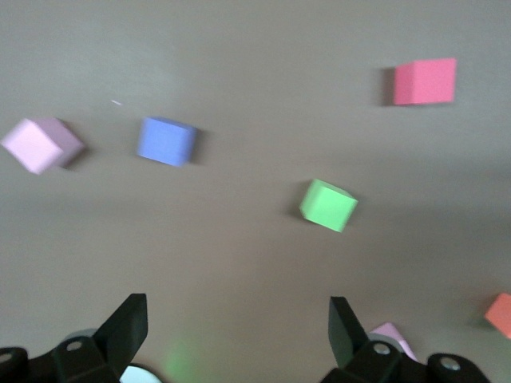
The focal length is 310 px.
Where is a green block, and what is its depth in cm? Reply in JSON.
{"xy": [327, 205], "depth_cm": 49.8}
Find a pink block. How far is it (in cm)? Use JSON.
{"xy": [423, 81], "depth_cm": 45.1}
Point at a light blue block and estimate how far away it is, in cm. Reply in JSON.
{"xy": [165, 141], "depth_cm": 45.9}
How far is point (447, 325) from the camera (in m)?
0.634
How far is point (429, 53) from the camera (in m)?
0.498
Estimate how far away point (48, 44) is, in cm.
48.4
